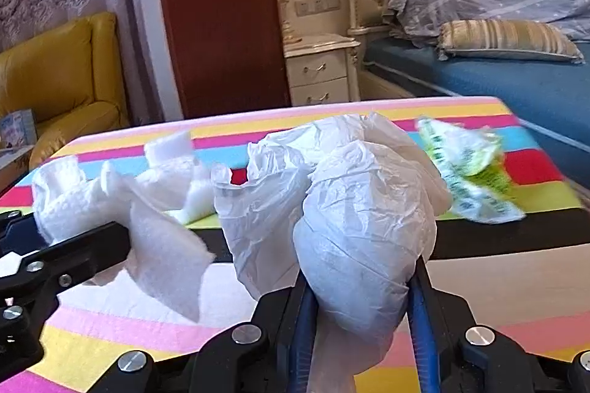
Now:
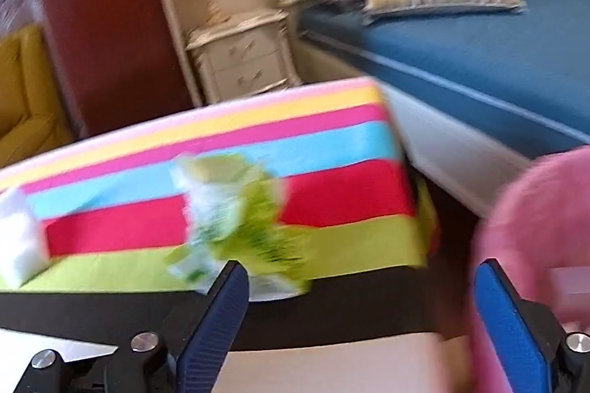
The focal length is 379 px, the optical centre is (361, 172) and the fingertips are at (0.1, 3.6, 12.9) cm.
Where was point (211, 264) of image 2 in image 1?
[470, 189]
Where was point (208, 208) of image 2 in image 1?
[460, 151]
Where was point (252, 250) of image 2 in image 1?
[488, 186]
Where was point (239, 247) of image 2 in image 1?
[478, 184]
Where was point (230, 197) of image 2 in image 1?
[484, 144]
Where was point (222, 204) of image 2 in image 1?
[474, 150]
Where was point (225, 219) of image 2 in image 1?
[477, 160]
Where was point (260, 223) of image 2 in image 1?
[495, 168]
